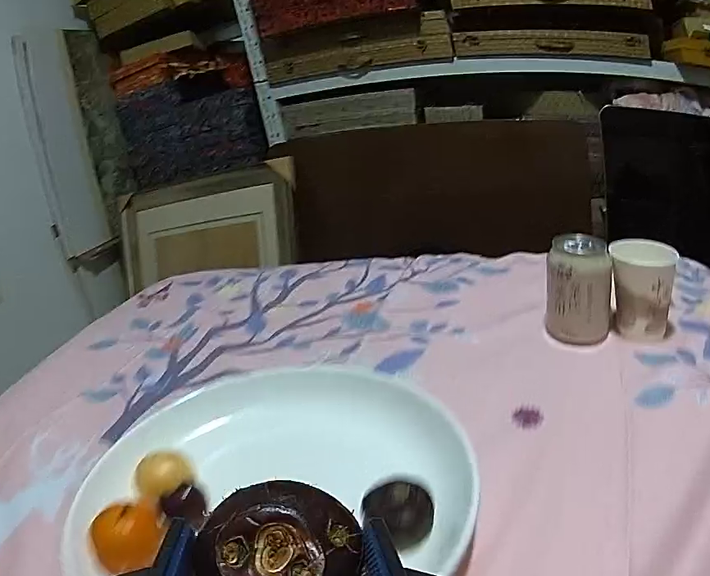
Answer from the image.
### Which is the far one, the dark brown fruit at (277, 569) or the spot at pixel (309, 186)?
the spot at pixel (309, 186)

### Along the viewing direction, how far away is the spot at pixel (279, 83)? Give it in m. Roughly is fine.
1.4 m

### Tell me the distance from the camera to the spot at pixel (581, 182). Give it in m. Roughly is fine.
1.2 m

### How far away does the spot at pixel (172, 218) sit from the point where this was shot? Give it in m. Roughly is fine.
1.6 m

### Can you tell how far the spot at pixel (200, 93) is from the camera? Give it in m. Roughly is fine.
1.7 m

### Which is at less depth: the spot at pixel (159, 521) or the spot at pixel (368, 92)?
the spot at pixel (159, 521)

### Let me check the distance from the spot at pixel (172, 218) to the dark brown fruit at (277, 569). Give it in m. Roughly is fine.
1.6 m

### What is the direct line distance between the spot at pixel (159, 521) and the spot at pixel (368, 92)? Give it in m. Roughly is fine.
1.3 m

